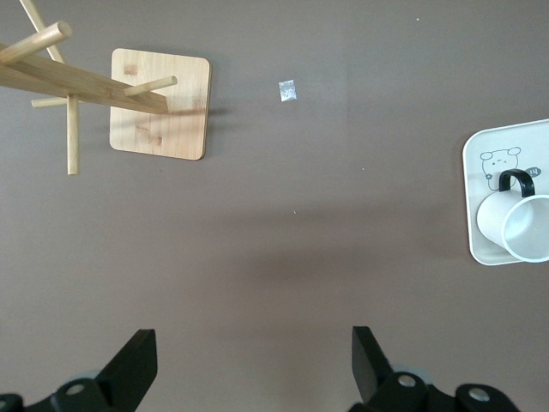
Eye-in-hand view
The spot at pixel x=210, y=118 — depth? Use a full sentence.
The spot at pixel x=210, y=118 has a depth from the camera of 54.0 centimeters.
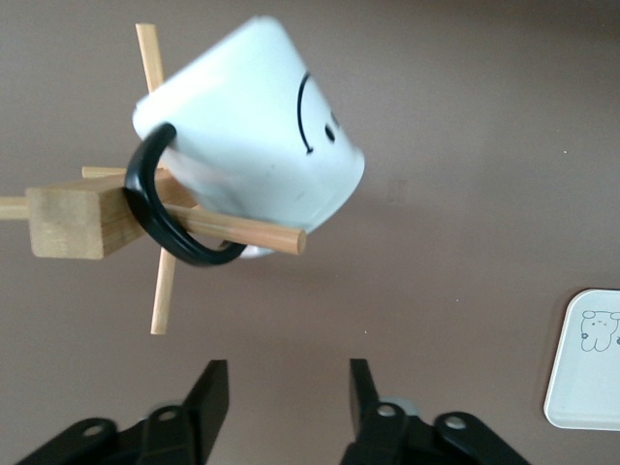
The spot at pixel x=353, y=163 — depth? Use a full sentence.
The spot at pixel x=353, y=163 has a depth from the camera of 17.4 centimeters.
